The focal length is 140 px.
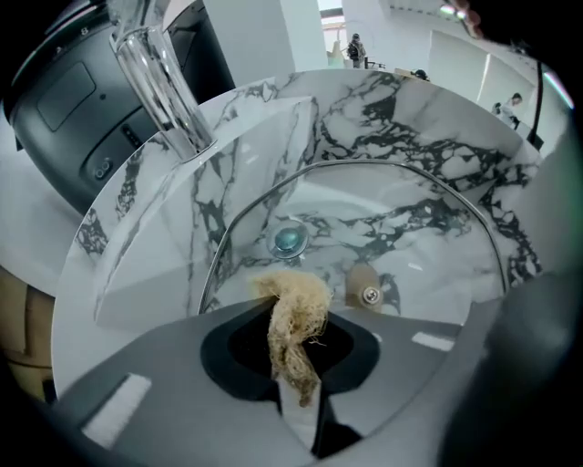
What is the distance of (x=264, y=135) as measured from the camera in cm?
13.4

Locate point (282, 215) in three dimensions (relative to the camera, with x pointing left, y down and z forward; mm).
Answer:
(7, -25, 217)

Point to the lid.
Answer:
(368, 292)

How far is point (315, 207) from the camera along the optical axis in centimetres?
21.1

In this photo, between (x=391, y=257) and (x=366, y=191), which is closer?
(x=391, y=257)

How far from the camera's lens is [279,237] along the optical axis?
197 millimetres

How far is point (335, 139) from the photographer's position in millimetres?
219

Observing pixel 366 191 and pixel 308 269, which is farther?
pixel 366 191

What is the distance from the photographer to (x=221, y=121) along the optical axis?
15.1 cm

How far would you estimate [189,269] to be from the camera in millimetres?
123

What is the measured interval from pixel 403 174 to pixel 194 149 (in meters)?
0.304

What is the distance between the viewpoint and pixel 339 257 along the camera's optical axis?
0.534 feet

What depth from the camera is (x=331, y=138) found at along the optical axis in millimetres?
222

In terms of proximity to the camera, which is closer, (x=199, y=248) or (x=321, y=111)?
(x=199, y=248)

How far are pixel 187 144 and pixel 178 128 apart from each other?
1.8 centimetres

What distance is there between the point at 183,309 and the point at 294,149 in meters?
0.265

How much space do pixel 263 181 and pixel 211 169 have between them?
7.1cm

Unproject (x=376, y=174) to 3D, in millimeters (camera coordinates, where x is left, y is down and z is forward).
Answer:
(-164, -104, 216)
